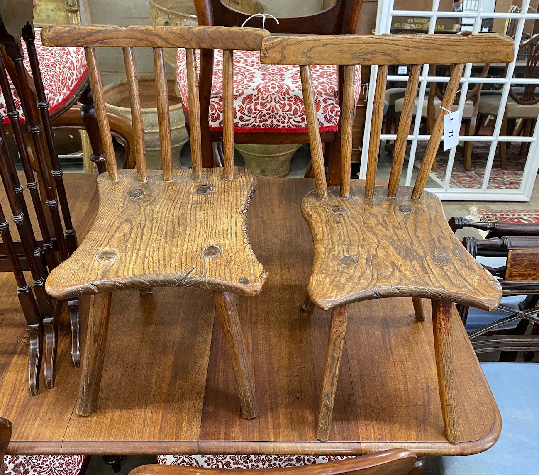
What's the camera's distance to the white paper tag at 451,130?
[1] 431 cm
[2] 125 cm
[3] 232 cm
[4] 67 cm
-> 2
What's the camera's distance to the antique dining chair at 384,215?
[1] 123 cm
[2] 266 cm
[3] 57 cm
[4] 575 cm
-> 1
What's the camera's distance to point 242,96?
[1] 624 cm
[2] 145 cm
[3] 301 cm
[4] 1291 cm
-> 2
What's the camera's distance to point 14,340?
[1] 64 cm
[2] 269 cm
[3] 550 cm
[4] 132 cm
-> 4
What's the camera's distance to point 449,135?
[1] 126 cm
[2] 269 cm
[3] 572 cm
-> 1
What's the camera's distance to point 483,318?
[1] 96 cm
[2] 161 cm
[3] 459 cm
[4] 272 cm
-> 2
